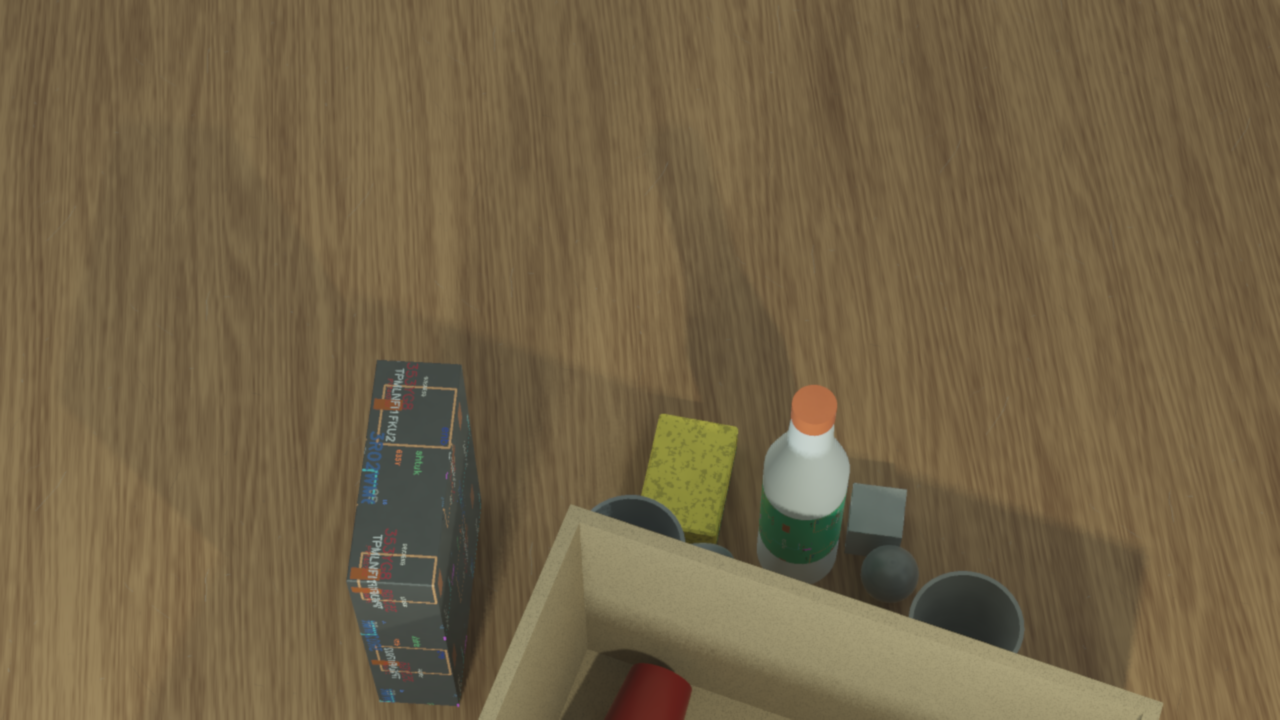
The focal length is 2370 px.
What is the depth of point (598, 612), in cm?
167.4
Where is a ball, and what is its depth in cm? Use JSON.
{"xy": [889, 574], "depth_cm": 172.9}
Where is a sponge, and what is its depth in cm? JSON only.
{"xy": [692, 473], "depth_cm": 178.1}
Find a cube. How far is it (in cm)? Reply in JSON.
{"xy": [874, 518], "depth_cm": 175.2}
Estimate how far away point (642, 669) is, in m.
1.677
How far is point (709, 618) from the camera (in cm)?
161.1
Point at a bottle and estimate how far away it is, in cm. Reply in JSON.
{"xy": [804, 491], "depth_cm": 164.0}
